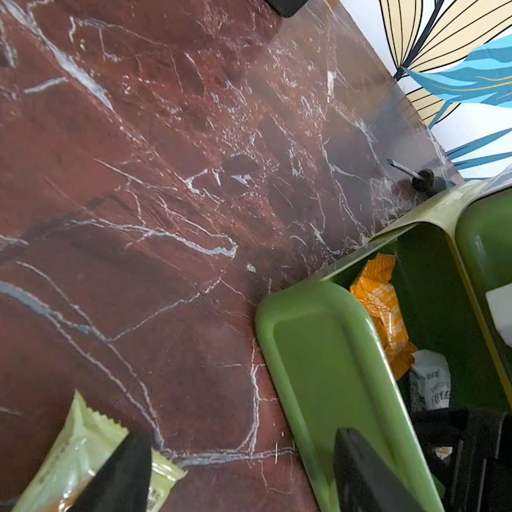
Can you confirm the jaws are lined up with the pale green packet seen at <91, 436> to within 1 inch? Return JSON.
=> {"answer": false}
